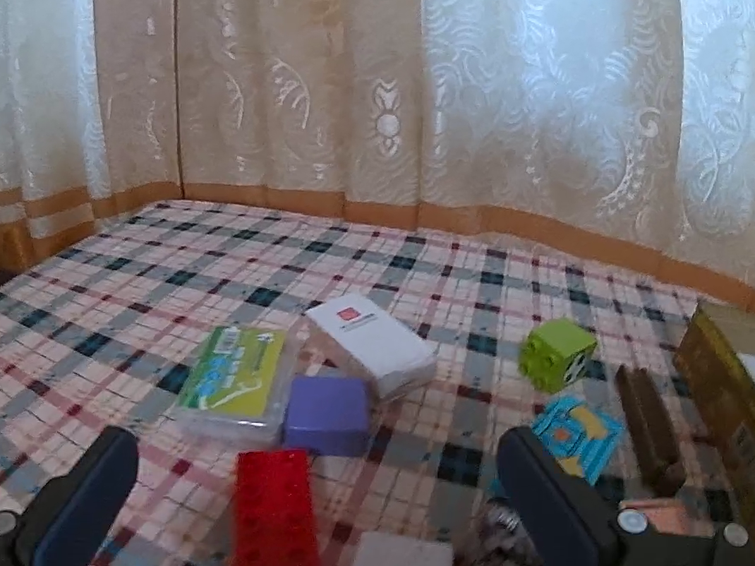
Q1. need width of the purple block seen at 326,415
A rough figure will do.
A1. 4cm

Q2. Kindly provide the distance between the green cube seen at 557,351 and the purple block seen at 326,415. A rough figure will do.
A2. 14cm

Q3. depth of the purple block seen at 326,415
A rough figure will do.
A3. 20cm

